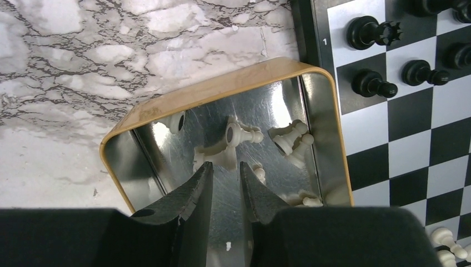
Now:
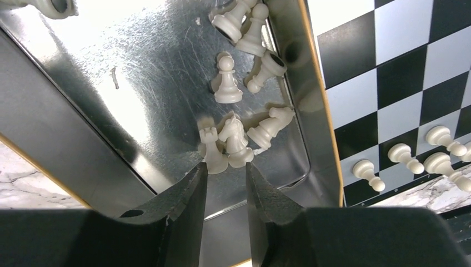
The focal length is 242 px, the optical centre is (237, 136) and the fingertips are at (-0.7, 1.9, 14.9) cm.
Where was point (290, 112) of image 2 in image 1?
[320, 203]
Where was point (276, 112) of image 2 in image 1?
[309, 201]
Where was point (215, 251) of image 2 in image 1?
out of view
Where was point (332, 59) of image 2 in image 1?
[356, 170]
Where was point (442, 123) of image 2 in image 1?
[445, 225]
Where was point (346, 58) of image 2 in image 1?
[366, 171]
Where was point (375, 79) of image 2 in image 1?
[388, 186]
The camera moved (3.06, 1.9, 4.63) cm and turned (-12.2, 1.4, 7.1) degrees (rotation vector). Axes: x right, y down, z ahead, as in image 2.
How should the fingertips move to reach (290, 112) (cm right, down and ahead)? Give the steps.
In image 1: (320, 203)
Lens distortion: small
Corrected for the turn = (320, 203) rotated by (12.2, -1.4, -7.1) degrees = (315, 140)
Disparity in y = 140 - 112 = 28 px
Pixels from centre = 140 - 136 = 4 px
Depth = (focal length * move down - pixels from centre * move ahead) / disparity = (242 * 1.9 - 4 * 4.63) / 28 = (459.8 - 18.52) / 28 = 441.28 / 28 = 15.8 cm
Right of the camera = (x - centre x) * depth / focal length = (290 - 237) * 15.8 / 242 = 3.5 cm
Down from the camera = (y - centre y) * depth / focal length = (112 - 136) * 15.8 / 242 = -1.6 cm
From the fingertips = (right, down, depth) - fingertips = (3.5, -1.6, 15.8) - (-0.7, 1.9, 14.9) = (4.2, -3.5, 0.9) cm
Is that point where the fingertips would close? no
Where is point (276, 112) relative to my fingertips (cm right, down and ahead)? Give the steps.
In image 1: (309, 201)
Lens distortion: small
Corrected for the turn = (309, 201) rotated by (12.2, -1.4, -7.1) degrees = (305, 139)
Disparity in x = 305 - 276 = 29 px
Pixels from centre = 305 - 237 = 68 px
Depth = (focal length * move right - pixels from centre * move ahead) / disparity = (242 * 3.06 - 68 * 4.63) / 29 = (740.52 - 314.84) / 29 = 425.68 / 29 = 14.7 cm
Right of the camera = (x - centre x) * depth / focal length = (276 - 237) * 14.7 / 242 = 2.4 cm
Down from the camera = (y - centre y) * depth / focal length = (112 - 136) * 14.7 / 242 = -1.5 cm
From the fingertips = (right, down, depth) - fingertips = (2.4, -1.5, 14.7) - (-0.7, 1.9, 14.9) = (3.1, -3.4, -0.2) cm
Is that point where the fingertips would close? no
